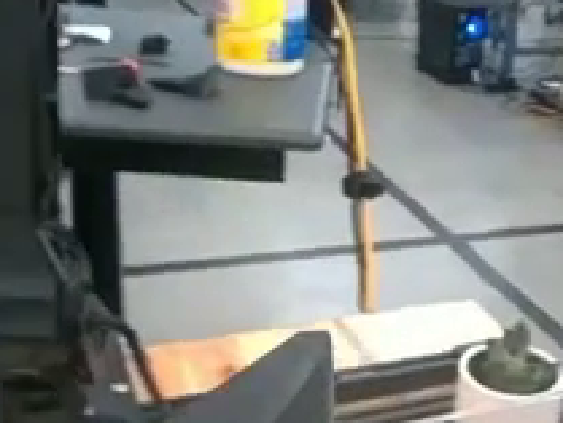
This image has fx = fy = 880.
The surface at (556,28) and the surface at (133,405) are 18.0ft apart.
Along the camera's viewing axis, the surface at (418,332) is 2.6ft out.
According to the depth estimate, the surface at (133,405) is 2.1ft from the camera.
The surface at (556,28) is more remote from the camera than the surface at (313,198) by 6.8ft.
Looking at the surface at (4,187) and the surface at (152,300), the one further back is the surface at (152,300).
